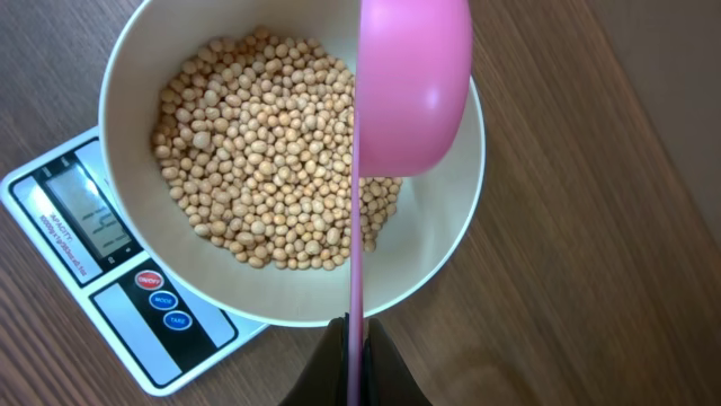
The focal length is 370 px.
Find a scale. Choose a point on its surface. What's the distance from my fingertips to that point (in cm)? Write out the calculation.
Where the fingertips would meet: at (356, 336), depth ≈ 9.5 cm
Scale: at (169, 333), depth ≈ 21.0 cm
Forward = object depth − fingertip depth = 21.0 − 9.5 = 11.5 cm
Right of the fingertips ≈ -10.8 cm
Down from the fingertips ≈ 4.1 cm
Total distance = √(forward² + right² + down²) = √(11.5² + (-10.8)² + 4.1²) = 16.3 cm
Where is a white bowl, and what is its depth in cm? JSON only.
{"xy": [286, 298], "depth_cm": 17.2}
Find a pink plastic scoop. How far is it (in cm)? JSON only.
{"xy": [417, 33], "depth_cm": 10.4}
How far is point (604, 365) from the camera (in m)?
0.33
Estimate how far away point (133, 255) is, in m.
0.21
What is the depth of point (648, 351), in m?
0.34
